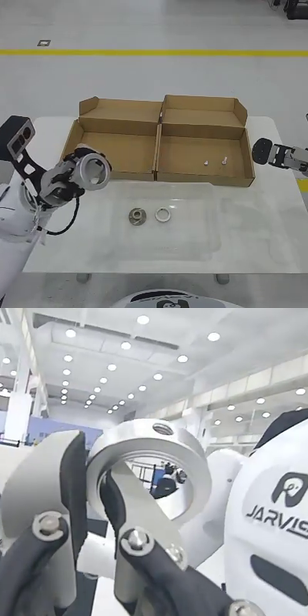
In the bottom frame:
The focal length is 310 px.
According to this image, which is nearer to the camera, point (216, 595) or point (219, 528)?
point (216, 595)

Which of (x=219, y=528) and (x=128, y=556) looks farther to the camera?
(x=219, y=528)

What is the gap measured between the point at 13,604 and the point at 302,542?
0.229 meters

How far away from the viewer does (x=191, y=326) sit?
6701 millimetres

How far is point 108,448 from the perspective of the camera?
0.118 m

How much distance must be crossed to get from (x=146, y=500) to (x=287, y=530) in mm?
184

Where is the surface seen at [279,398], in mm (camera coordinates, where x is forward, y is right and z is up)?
(7965, 2991, 1532)

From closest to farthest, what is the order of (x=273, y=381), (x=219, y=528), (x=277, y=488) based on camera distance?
(x=277, y=488), (x=219, y=528), (x=273, y=381)

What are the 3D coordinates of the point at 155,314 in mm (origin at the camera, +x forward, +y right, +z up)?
(6414, 46, 3070)

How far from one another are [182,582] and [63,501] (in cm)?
4.5

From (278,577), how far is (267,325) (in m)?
7.249

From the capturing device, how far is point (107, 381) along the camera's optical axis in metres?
7.903

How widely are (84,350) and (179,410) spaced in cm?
294.1

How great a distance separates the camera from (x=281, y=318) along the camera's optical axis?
20.493ft

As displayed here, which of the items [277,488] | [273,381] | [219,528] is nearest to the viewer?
[277,488]

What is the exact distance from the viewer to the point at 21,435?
7.139 metres

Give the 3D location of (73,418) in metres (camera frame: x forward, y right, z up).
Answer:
(7.685, -2.068, 1.141)

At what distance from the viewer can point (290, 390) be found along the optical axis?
25.121 feet

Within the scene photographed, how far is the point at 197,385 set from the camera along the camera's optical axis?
844.4cm

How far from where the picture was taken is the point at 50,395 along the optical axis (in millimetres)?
7634

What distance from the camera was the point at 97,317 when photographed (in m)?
6.643

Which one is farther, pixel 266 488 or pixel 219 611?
pixel 266 488
